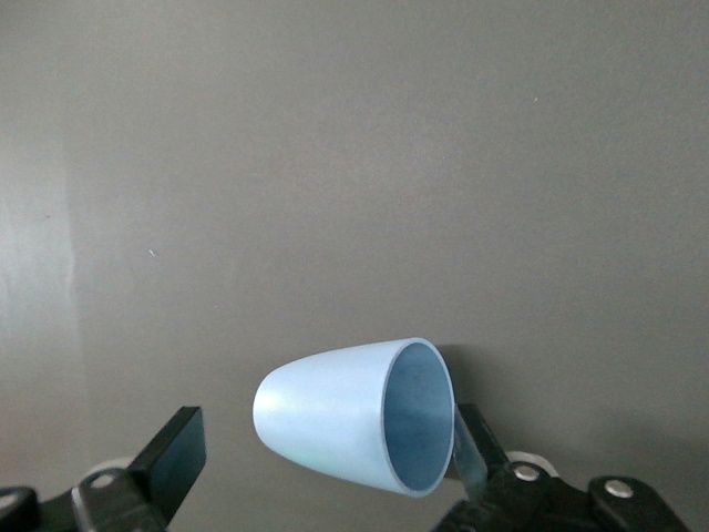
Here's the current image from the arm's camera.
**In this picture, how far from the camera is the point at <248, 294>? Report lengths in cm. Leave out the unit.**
34.0

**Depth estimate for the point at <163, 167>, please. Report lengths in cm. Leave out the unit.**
38.4

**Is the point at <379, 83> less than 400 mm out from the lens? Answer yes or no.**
Yes.

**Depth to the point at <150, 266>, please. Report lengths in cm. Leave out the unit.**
40.1

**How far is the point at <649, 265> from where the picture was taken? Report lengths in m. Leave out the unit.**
0.208

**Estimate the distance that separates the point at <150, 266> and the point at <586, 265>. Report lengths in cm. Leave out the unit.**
36.1

